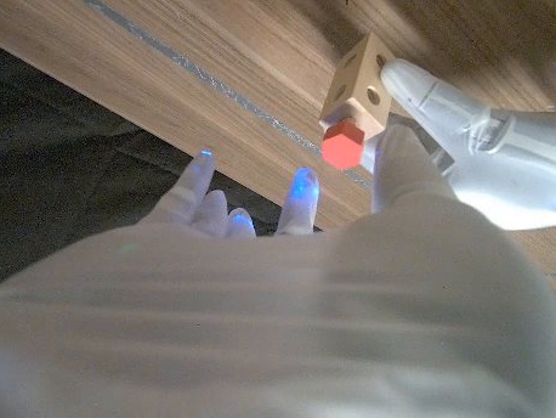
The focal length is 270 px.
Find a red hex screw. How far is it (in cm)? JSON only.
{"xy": [342, 145], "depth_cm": 14.9}
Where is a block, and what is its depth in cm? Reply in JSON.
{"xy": [362, 83], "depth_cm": 14.8}
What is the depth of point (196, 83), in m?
0.383
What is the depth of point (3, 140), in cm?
47.5
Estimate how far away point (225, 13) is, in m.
0.275
